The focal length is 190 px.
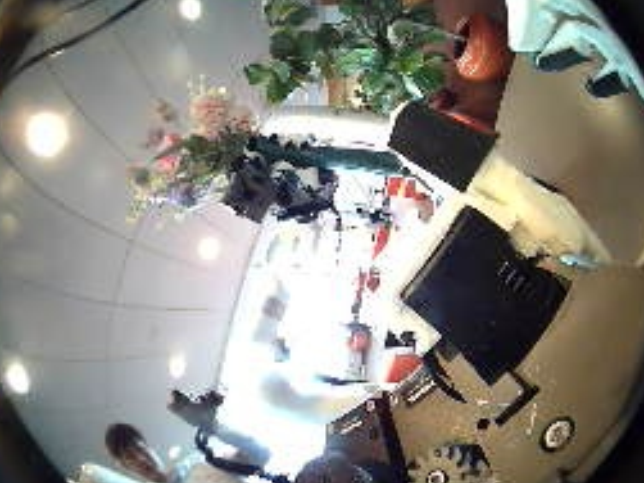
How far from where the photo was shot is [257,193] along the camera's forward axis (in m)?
0.283

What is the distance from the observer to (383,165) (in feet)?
0.988

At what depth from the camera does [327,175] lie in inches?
13.84

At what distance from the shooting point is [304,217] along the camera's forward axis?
454 mm

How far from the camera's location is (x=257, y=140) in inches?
12.00

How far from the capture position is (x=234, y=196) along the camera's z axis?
0.894 feet

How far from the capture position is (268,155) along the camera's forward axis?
30.7 centimetres

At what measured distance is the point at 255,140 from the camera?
0.304 meters

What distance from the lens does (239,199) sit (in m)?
0.274
